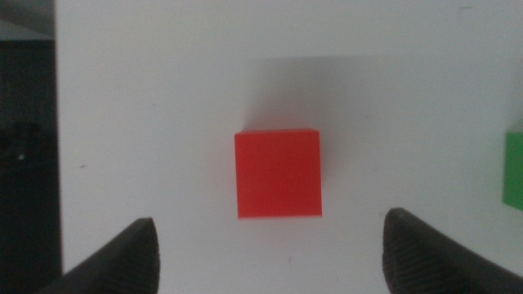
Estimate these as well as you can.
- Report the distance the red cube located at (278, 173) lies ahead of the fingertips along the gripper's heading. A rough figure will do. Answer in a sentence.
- Projected onto the approach axis, the distance from the fingertips to the red cube located at (278, 173) comes to 88mm.
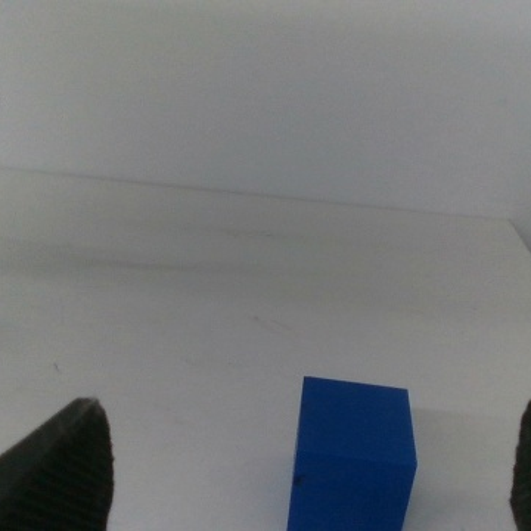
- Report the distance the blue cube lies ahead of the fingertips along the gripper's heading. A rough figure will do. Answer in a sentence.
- Projected onto the approach axis, the distance from the fingertips to the blue cube comes to 124mm.
